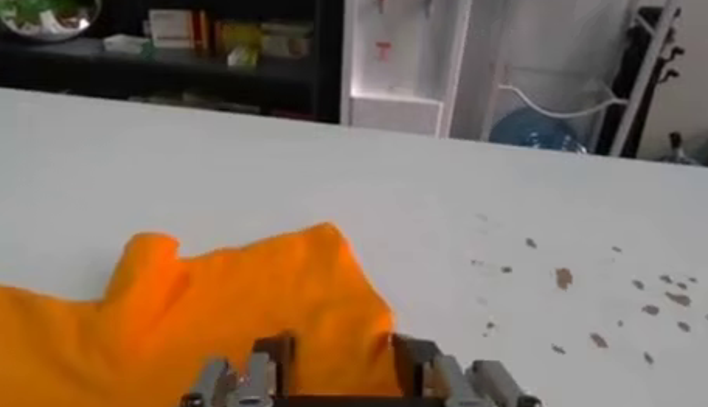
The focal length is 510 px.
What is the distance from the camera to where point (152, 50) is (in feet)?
5.26

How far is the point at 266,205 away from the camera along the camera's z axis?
0.32 m

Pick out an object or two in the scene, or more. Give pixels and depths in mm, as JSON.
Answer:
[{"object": "orange shirt", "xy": [5, 361], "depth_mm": 209}]

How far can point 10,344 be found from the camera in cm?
21.7

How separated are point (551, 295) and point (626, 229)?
0.290ft

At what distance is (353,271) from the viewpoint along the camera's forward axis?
0.27 m

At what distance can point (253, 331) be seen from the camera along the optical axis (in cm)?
23.3

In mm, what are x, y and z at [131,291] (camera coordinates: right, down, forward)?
(-106, 42, 233)

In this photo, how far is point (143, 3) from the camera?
169.6 centimetres

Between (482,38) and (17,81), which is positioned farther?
(17,81)

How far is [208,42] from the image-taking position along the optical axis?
5.446 feet

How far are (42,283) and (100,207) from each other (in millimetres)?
71

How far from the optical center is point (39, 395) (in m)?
0.20

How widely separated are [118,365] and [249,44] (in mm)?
1524

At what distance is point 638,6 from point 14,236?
64.74 inches

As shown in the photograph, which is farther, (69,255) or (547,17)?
(547,17)

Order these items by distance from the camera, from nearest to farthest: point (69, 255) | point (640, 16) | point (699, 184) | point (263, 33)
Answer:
point (69, 255) → point (699, 184) → point (640, 16) → point (263, 33)

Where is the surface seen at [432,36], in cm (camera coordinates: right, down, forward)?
(19.1, -41.1, 129.3)
